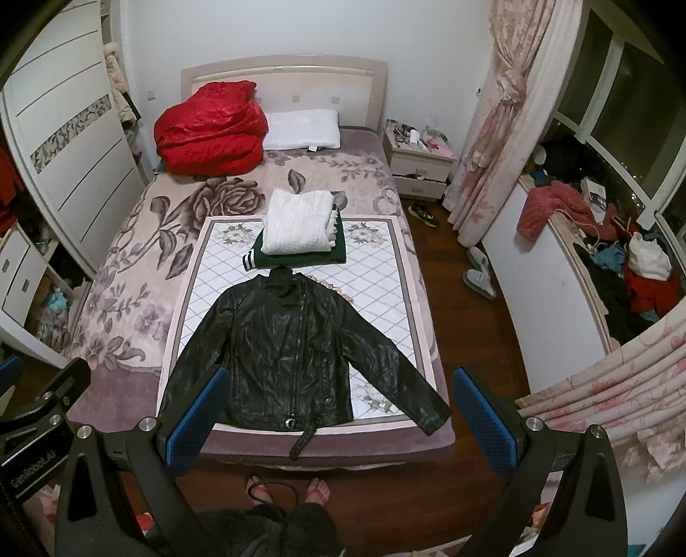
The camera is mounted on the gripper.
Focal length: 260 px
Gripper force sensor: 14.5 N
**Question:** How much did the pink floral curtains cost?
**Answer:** I can't tell their price from a photo.

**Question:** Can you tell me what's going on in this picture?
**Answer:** A person with a pair of grippers stands at the foot of a bed in a bedroom, where a black jacket is laid out flat near some folded clothes.

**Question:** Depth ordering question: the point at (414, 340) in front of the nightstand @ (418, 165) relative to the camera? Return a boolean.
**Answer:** true

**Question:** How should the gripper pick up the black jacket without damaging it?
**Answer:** Gently, avoiding pulling on the zipper

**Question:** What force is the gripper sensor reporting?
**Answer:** 14.5 N

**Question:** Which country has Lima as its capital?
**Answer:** Peru

